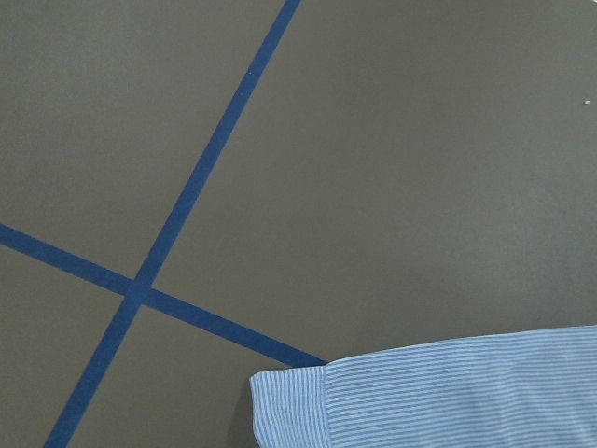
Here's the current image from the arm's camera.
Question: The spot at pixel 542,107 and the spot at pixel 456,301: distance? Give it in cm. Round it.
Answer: roughly 18 cm

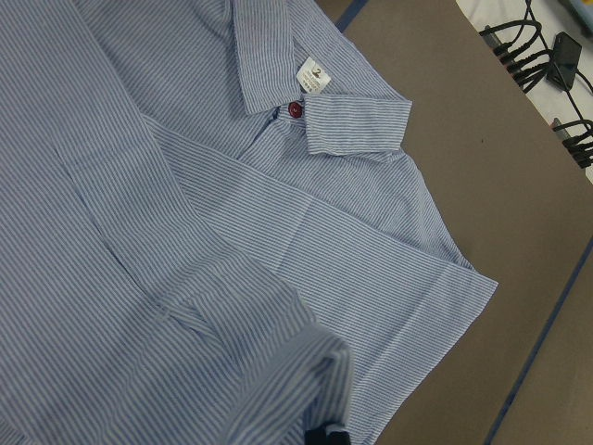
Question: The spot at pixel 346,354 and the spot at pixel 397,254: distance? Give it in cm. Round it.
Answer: roughly 24 cm

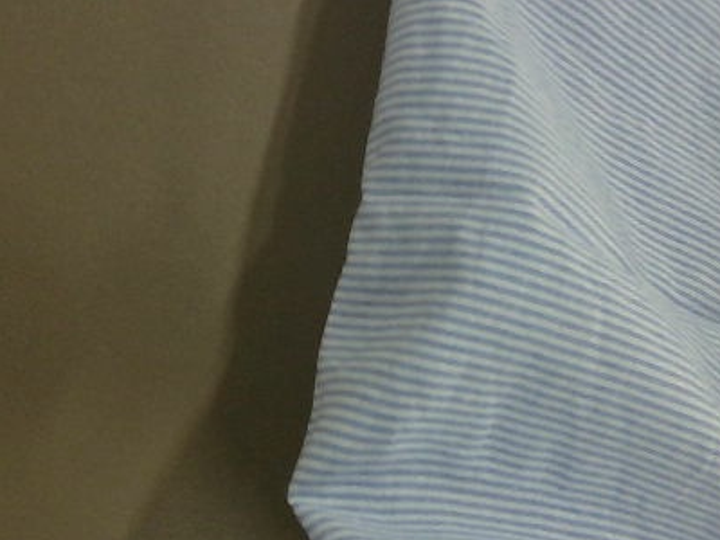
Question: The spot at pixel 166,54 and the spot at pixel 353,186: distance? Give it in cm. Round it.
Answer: roughly 5 cm

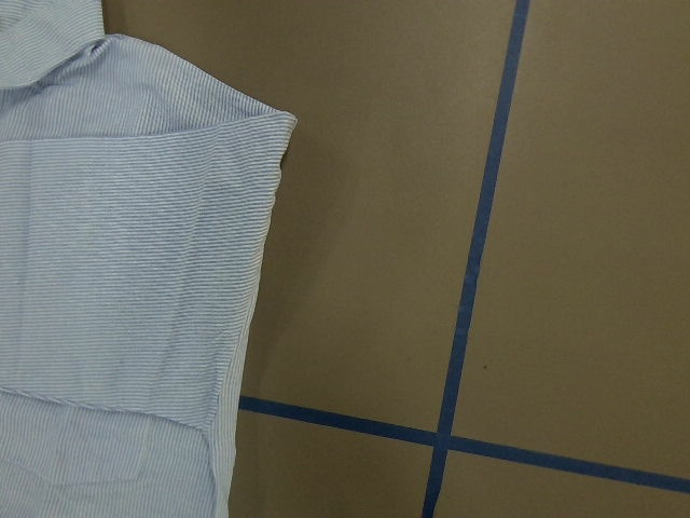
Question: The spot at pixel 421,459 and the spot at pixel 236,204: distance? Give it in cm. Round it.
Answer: roughly 22 cm

